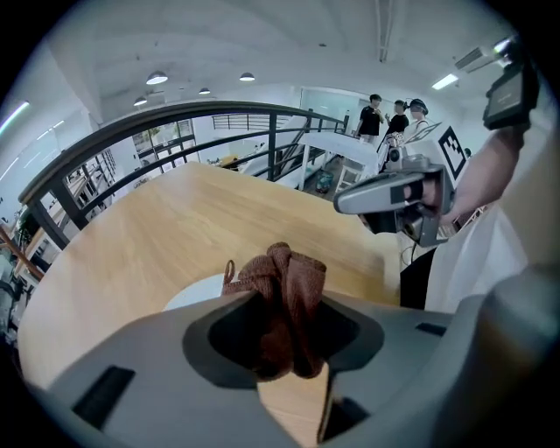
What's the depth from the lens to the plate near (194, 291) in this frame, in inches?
around 5.3 in

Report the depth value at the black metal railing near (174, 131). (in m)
around 4.421 m

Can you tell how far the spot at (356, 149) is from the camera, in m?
around 1.160 m

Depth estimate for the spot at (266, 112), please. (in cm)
around 83.2 cm

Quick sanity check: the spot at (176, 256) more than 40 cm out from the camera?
no

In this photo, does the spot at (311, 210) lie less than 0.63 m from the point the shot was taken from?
yes

